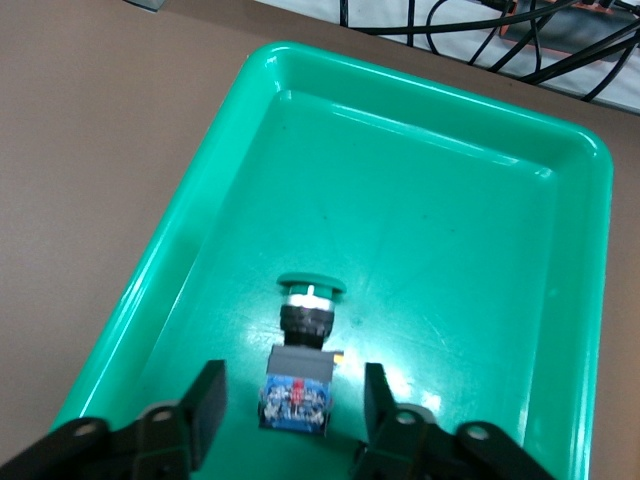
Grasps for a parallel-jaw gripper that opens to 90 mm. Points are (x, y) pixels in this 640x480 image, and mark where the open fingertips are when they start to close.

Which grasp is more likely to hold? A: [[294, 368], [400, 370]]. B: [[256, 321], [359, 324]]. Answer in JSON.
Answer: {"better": "B", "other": "finger_hits_object"}

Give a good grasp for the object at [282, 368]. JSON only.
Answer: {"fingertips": [[255, 343], [354, 355]]}

